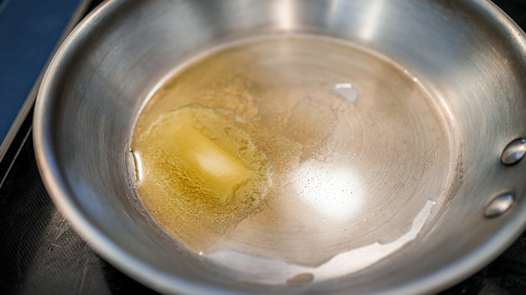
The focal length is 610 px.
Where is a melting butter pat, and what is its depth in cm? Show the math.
Location: (199, 174)
Edges: (169, 112), (227, 229)
Span in pixels = sqrt((227 - 169)**2 + (229 - 112)**2) = 131 px
Physical span ~ 6.2 cm
Depth = focal length * physical span / span in pixels = 610 * 6.2 / 131 = 28.9 cm
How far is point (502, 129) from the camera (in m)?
0.288
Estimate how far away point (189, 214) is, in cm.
27.7
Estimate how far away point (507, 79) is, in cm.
29.1
